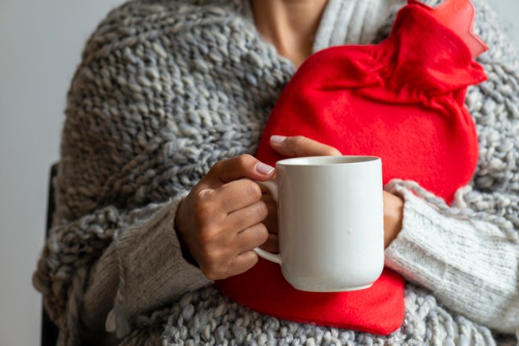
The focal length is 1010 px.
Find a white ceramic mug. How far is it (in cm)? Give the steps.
Position in the image: (329, 222)
Edges: (325, 157), (332, 291)
Apparent size = √((332 - 325)² + (291 - 157)²) = 134 px
True size ≈ 10.0 cm
Distance = focal length × true size / apparent size = 1010 × 10.0 / 134 = 75.4 cm
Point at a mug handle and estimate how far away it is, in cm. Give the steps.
Position in the image: (274, 193)
Edges: (268, 260), (269, 180)
Apparent size = √((269 - 268)² + (260 - 180)²) = 80 px
True size ≈ 6.3 cm
Distance = focal length × true size / apparent size = 1010 × 6.3 / 80 = 79.5 cm
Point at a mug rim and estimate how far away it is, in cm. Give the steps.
Position in the image: (328, 160)
Edges: (276, 163), (380, 159)
Apparent size = √((380 - 276)² + (163 - 159)²) = 104 px
True size ≈ 8.2 cm
Distance = focal length × true size / apparent size = 1010 × 8.2 / 104 = 79.6 cm
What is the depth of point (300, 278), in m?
0.77
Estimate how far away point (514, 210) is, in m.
0.94
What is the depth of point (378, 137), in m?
0.89
